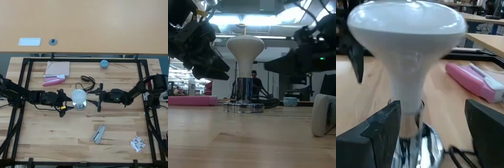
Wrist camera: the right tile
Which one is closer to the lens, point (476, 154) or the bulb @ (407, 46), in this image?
the bulb @ (407, 46)
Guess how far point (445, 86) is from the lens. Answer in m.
~0.371 metres
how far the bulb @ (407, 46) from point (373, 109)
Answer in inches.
~8.4 inches
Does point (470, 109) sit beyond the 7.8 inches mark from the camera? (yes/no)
no
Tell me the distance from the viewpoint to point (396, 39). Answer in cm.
~8.5 centimetres
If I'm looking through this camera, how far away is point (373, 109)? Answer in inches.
~10.8 inches
